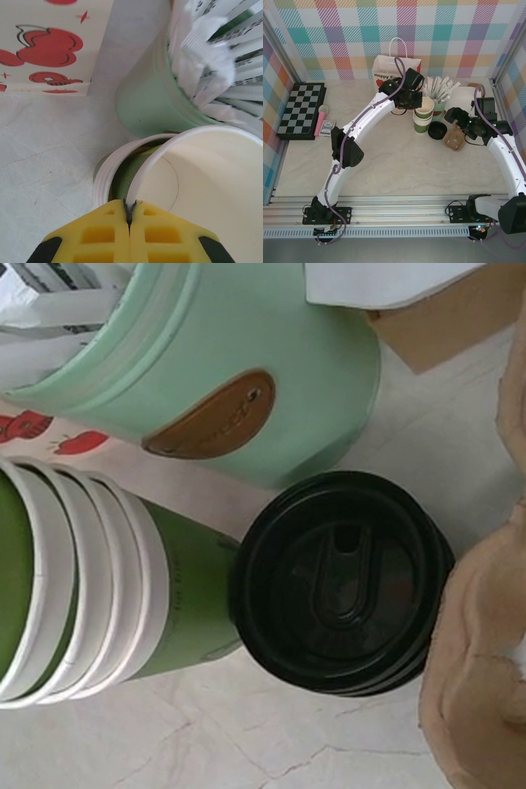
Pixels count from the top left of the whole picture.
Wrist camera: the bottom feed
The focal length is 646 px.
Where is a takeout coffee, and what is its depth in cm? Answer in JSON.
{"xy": [338, 580], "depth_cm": 28.1}
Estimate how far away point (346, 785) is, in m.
0.302
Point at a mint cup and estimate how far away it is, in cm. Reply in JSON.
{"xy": [223, 332], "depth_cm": 20.9}
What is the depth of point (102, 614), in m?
0.214
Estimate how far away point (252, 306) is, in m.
0.214
